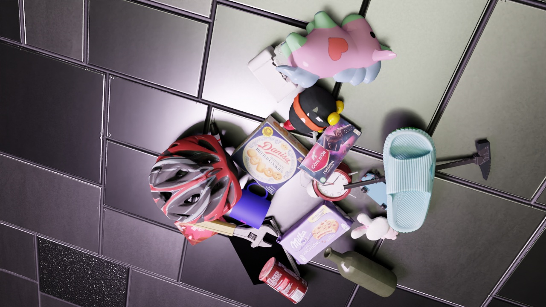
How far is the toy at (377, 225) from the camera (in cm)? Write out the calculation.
Edge pixels: (352, 229), (398, 234)
True size ≈ 11.4 cm
Size in the image = sqrt((398 - 352)^2 + (234 - 229)^2) = 46 px
Focal length ≈ 390 px
Depth = focal length * true size / size in the image = 390 * 11.4 / 46 = 96.7 cm
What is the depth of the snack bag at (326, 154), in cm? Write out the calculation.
Edge pixels: (350, 123), (310, 176)
True size ≈ 15.2 cm
Size in the image = sqrt((350 - 310)^2 + (176 - 123)^2) = 66 px
Depth = focal length * true size / size in the image = 390 * 15.2 / 66 = 89.8 cm
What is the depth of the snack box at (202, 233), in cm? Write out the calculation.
Edge pixels: (176, 227), (225, 221)
True size ≈ 14.0 cm
Size in the image = sqrt((225 - 176)^2 + (227 - 221)^2) = 49 px
Depth = focal length * true size / size in the image = 390 * 14.0 / 49 = 111.4 cm
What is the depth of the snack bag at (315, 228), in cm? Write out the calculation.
Edge pixels: (289, 253), (342, 210)
True size ≈ 17.7 cm
Size in the image = sqrt((342 - 289)^2 + (253 - 210)^2) = 68 px
Depth = focal length * true size / size in the image = 390 * 17.7 / 68 = 101.5 cm
